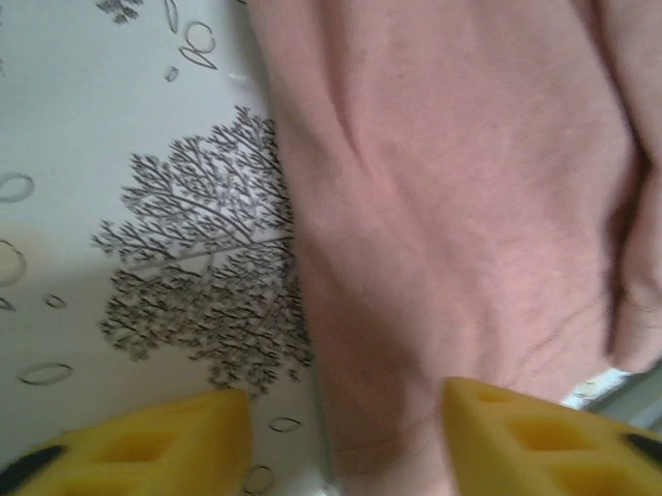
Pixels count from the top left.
the spot at x=63, y=393 distance to camera: 77 millimeters
viewer distance to the spot at x=546, y=211: 127 millimeters
the spot at x=320, y=233 depth: 93 millimeters
3D dist the spot at x=542, y=404 to the spot at x=414, y=206: 54 millimeters
